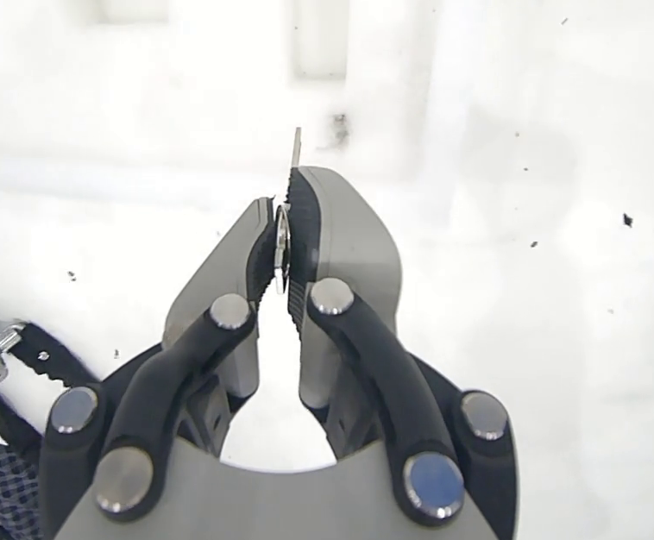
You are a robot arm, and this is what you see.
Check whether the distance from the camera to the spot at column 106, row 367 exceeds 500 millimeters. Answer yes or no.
No.

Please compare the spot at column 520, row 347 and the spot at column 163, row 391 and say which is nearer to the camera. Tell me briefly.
It looks like the spot at column 163, row 391 is nearer.

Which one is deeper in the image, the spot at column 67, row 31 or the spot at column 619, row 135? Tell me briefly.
The spot at column 619, row 135 is farther.

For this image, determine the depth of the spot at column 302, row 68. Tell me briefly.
Somewhere near 153 millimeters.

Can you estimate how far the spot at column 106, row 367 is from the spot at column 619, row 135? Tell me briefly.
Around 396 millimeters.

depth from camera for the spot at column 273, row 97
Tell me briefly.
Looks like 162 millimeters.

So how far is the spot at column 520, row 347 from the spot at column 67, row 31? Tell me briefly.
Looks like 297 millimeters.

